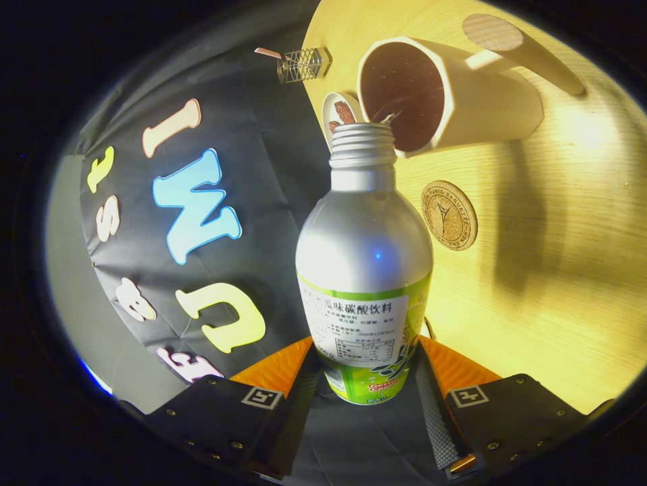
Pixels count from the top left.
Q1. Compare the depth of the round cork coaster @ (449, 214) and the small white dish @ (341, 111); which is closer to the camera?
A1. Closer: the round cork coaster

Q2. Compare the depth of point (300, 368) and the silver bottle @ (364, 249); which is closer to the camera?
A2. Closer: the silver bottle @ (364, 249)

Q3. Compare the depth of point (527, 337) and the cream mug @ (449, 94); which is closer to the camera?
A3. Closer: the cream mug @ (449, 94)

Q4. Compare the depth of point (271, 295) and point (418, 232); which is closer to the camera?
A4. Closer: point (418, 232)

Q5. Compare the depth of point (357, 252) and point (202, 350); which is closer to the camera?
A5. Closer: point (357, 252)

